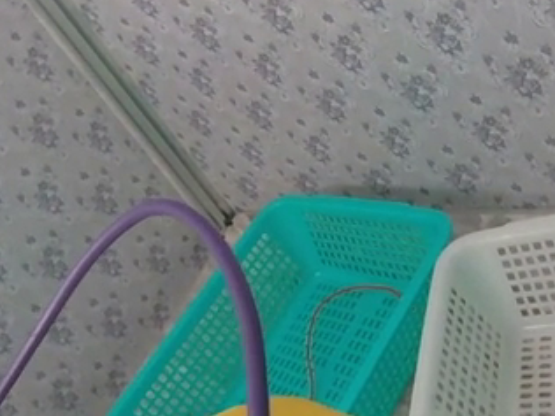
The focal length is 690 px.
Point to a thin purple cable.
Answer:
(225,262)

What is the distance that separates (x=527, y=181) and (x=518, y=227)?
17.0 centimetres

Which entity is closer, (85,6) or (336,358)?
(336,358)

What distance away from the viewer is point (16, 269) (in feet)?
2.817

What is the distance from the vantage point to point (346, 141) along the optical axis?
33.16 inches

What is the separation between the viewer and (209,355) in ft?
2.525

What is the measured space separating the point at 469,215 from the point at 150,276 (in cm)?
46.7

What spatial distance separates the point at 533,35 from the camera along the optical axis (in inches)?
24.17

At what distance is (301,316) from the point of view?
81.8 centimetres

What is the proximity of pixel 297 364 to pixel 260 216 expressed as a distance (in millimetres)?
176

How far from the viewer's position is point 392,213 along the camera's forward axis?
0.706m

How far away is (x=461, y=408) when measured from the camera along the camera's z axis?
56.1 centimetres

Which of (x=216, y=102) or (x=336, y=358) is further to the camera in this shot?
(x=216, y=102)

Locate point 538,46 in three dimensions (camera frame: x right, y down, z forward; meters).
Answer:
(0.236, -0.147, 0.619)

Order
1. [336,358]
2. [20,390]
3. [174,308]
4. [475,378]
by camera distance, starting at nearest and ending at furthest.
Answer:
[475,378] < [336,358] < [20,390] < [174,308]

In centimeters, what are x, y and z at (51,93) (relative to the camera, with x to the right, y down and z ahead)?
(-29.9, -15.2, 89.5)

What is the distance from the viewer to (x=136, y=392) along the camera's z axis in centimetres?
71.4

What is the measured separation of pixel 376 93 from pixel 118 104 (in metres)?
0.391
